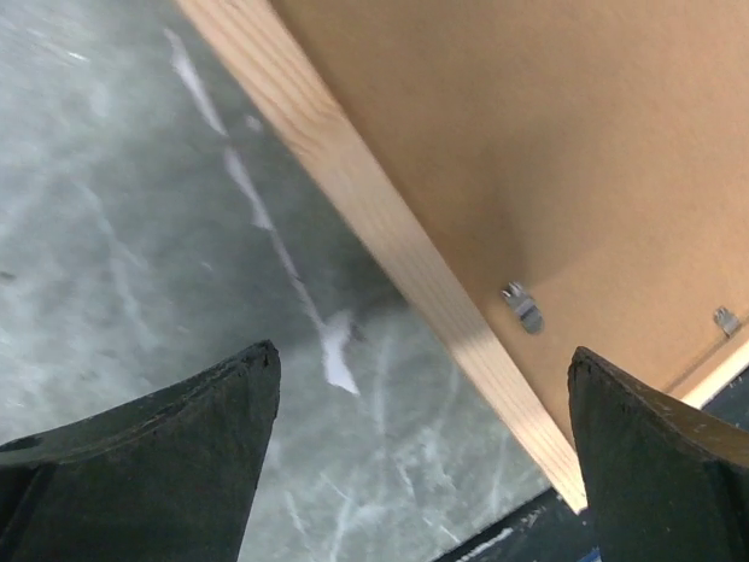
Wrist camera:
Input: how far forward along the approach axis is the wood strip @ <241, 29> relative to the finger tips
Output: 26 mm
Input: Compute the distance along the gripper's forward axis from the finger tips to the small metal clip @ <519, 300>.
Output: 27 mm
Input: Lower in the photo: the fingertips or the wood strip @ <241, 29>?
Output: The fingertips
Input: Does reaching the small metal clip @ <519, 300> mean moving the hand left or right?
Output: Right
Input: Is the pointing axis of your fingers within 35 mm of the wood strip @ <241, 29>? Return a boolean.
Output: False
